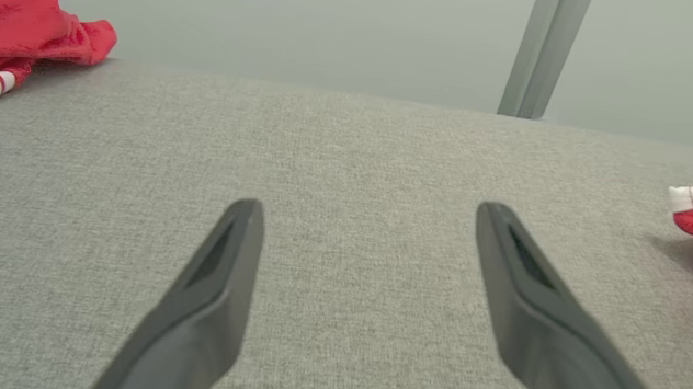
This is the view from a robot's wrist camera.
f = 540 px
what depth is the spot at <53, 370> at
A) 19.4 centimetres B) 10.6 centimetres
A) 19.4 centimetres
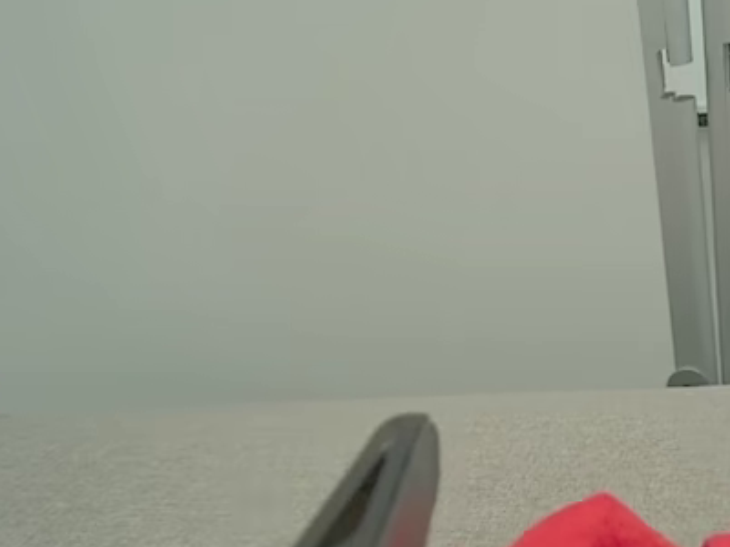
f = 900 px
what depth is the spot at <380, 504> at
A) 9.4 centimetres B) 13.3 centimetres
A) 9.4 centimetres
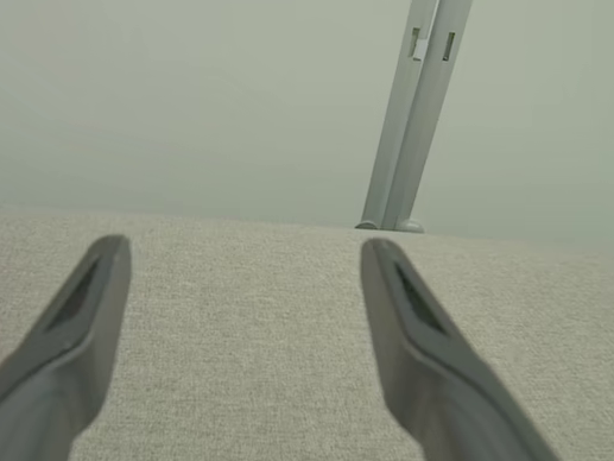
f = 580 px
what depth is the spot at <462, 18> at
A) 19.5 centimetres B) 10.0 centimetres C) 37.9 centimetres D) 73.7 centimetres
D) 73.7 centimetres
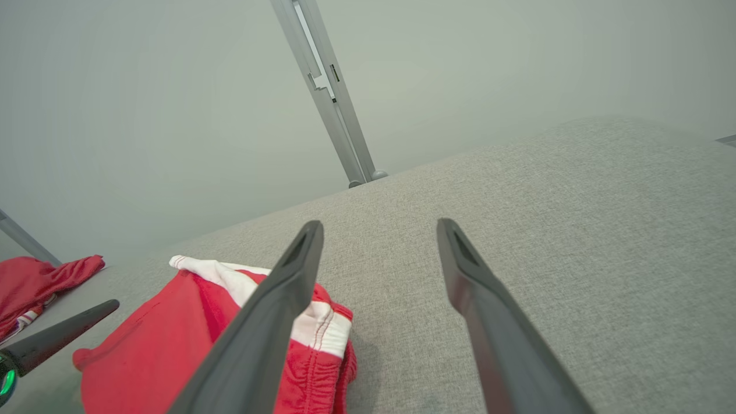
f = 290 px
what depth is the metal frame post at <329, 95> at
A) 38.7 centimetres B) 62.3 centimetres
B) 62.3 centimetres
